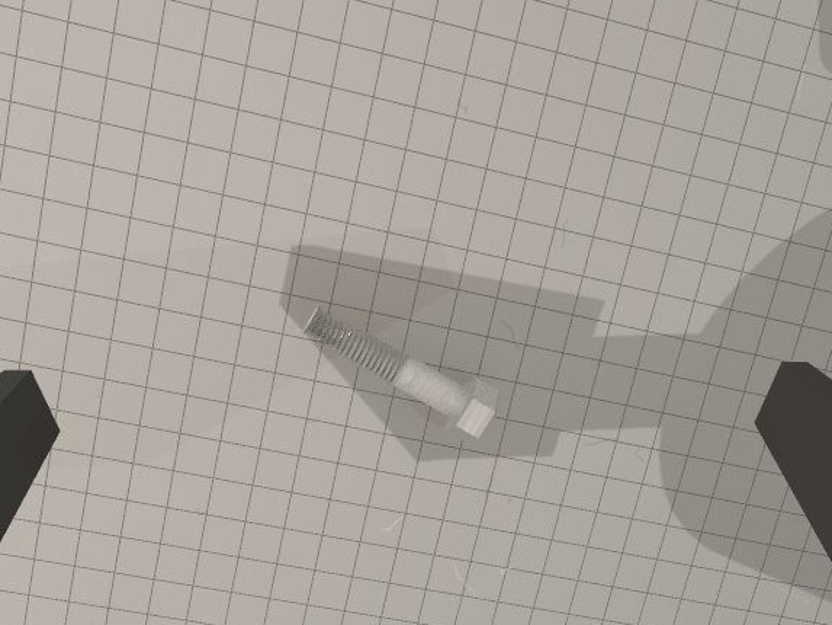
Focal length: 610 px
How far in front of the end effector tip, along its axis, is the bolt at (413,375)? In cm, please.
about 3.6 centimeters

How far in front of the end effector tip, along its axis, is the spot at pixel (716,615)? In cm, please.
about 1.7 centimeters

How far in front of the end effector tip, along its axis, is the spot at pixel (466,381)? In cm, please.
about 4.3 centimeters

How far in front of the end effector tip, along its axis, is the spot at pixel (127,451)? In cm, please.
about 3.3 centimeters

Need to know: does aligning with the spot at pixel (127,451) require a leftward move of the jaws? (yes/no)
yes

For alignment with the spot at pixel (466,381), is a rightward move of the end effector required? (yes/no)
yes

